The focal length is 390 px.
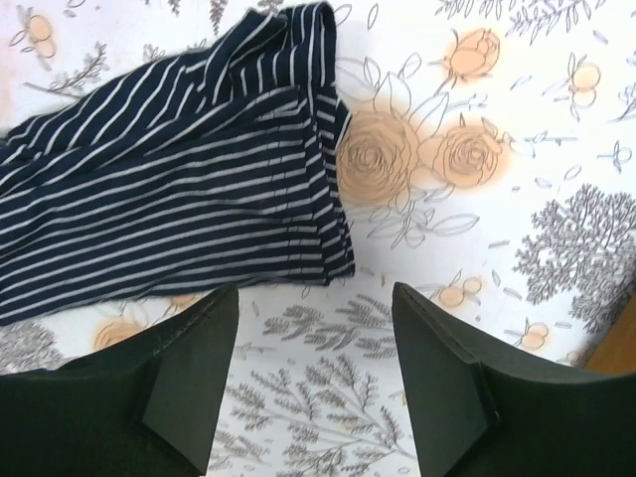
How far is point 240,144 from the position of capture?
15.5cm

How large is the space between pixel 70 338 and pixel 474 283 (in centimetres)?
22.2

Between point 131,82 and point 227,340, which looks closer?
point 227,340

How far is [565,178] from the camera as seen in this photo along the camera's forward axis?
0.165 metres

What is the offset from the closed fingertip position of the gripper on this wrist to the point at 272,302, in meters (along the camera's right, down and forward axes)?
(-0.022, 0.011, 0.051)

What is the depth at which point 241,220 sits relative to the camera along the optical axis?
17.0 centimetres

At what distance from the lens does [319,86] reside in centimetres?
15.2

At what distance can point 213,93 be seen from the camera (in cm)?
15.2

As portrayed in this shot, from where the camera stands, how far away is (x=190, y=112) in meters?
0.155

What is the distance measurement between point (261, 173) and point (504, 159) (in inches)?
4.04

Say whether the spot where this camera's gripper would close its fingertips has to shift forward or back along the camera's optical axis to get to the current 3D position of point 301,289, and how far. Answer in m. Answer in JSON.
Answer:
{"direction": "forward", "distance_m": 0.047}

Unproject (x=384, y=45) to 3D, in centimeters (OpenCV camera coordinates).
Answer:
(2.6, -7.9, 15.5)

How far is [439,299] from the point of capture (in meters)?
0.190

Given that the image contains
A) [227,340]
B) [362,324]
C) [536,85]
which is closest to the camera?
[227,340]

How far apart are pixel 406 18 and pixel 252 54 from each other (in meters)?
0.062

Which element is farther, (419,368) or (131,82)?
(131,82)

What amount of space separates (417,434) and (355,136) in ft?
0.382

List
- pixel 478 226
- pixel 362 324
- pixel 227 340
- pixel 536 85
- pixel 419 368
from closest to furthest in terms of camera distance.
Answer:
pixel 419 368
pixel 227 340
pixel 536 85
pixel 478 226
pixel 362 324

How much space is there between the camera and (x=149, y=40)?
16.3cm

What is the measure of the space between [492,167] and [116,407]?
16.1cm

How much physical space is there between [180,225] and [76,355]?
0.390 feet

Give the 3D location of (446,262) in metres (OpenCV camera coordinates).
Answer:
(0.060, 0.009, 0.184)

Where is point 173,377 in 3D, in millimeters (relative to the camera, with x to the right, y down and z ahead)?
(-32, 29, 85)

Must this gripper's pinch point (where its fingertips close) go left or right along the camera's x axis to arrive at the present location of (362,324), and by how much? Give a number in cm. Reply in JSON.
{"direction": "right", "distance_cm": 2.4}

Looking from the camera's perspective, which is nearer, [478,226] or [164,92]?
[164,92]

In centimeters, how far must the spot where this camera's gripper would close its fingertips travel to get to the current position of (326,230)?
2.9

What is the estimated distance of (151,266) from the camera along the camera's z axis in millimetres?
185
